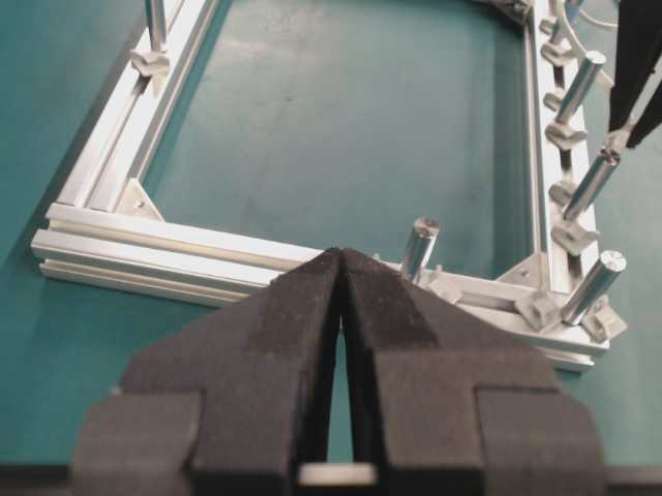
> Find the depth of the surface at (508, 144).
a) 453 mm
b) 676 mm
a
> Which is further into the scene, the surface at (144, 307) or the surface at (523, 111)?
a) the surface at (144, 307)
b) the surface at (523, 111)
b
> What is the true 3D distance from the surface at (175, 296) to the surface at (144, 307)? A rough figure will do.
18 mm
> Please tell me the depth of the pins at (564, 135) as seen from the camera.
a) 414 mm
b) 232 mm
a
> Tell me how far it is between the surface at (480, 251) and the pins at (564, 135).
a) 94 mm
b) 148 mm
a
